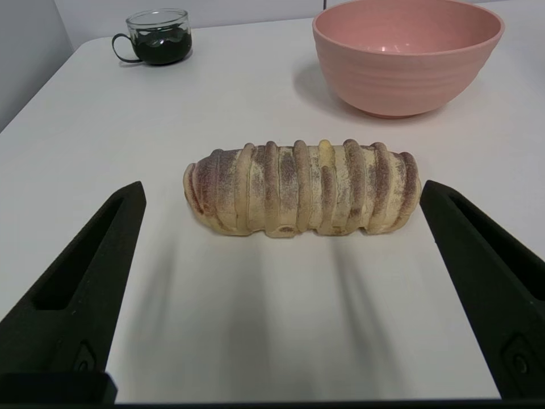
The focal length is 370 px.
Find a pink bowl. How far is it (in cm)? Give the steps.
Location: (399, 64)
Edges: (318, 58), (487, 58)
Span in the image = 487 - 318 = 169 px
Physical span: about 13.1 cm
Depth = focal length * physical span / span in the image = 370 * 13.1 / 169 = 28.7 cm
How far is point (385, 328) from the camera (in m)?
0.190
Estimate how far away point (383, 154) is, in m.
0.226
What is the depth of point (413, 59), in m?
0.267
